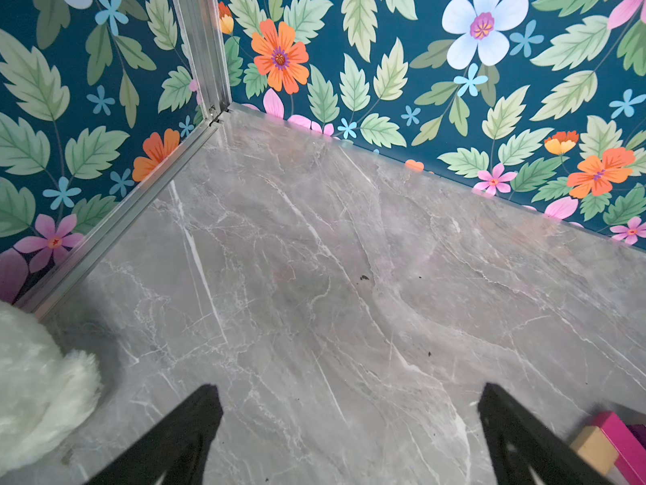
fingertip plane to the red block at pixel (x=634, y=463): 76 millimeters
the red block at pixel (x=634, y=463) alignment move from the gripper's centerline: 261 millimeters to the right, 197 millimeters down
